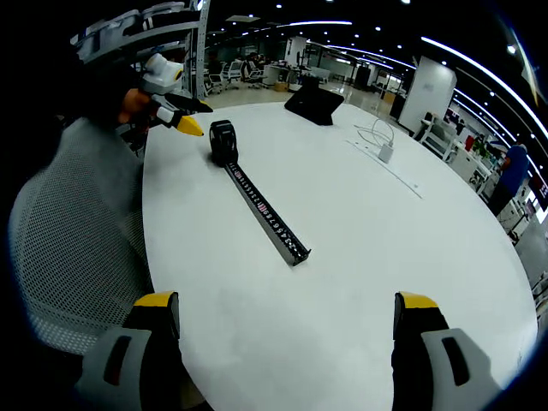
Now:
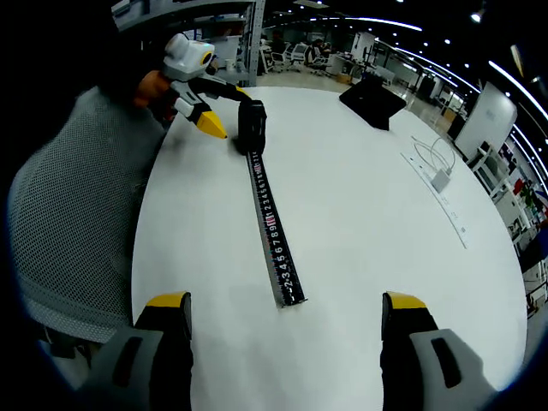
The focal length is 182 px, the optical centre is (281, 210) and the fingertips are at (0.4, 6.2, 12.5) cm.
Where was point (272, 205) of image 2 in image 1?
[260, 197]
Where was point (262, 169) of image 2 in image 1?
[242, 174]
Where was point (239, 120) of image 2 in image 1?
[210, 139]
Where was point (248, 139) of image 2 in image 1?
[223, 155]
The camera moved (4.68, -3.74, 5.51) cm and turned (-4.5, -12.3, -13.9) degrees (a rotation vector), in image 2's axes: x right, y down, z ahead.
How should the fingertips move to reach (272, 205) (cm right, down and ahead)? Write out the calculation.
Same point in image 1: (260, 197)
Lens distortion: small
Corrected for the turn = (260, 197) rotated by (4.5, 12.3, 13.9) degrees = (304, 183)
Parallax in x = 304 − 272 = 32 px
Pixels from centre = 304 − 281 = 23 px
Depth = (focal length × move right − pixels from centre × move ahead) / parallax = (182 × 4.68 − 23 × 5.51) / 32 = (851.76 − 126.73) / 32 = 725.03 / 32 = 22.7 cm
Right of the camera = (x − centre x) × depth / focal length = (272 − 281) × 22.7 / 182 = -1.1 cm
Down from the camera = (y − centre y) × depth / focal length = (205 − 210) × 22.7 / 182 = -0.6 cm
Offset = (right, down, depth) − fingertips = (-1.1, -0.6, 22.7) − (0.4, 6.2, 12.5) = (-1.5, -6.8, 10.2) cm
Between the fingers? no
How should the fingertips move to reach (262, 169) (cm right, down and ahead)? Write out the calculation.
Same point in image 1: (242, 174)
Lens distortion: small
Corrected for the turn = (242, 174) rotated by (4.5, 12.3, 13.9) degrees = (292, 156)
Parallax in x = 292 − 262 = 30 px
Pixels from centre = 292 − 281 = 11 px
Depth = (focal length × move right − pixels from centre × move ahead) / parallax = (182 × 4.68 − 11 × 5.51) / 30 = (851.76 − 60.61) / 30 = 791.15 / 30 = 26.4 cm
Right of the camera ≈ -2.8 cm
Down from the camera ≈ -6.2 cm
Offset = (right, down, depth) − fingertips = (-2.8, -6.2, 26.4) − (0.4, 6.2, 12.5) = (-3.2, -12.4, 13.9) cm
Between the fingers? no
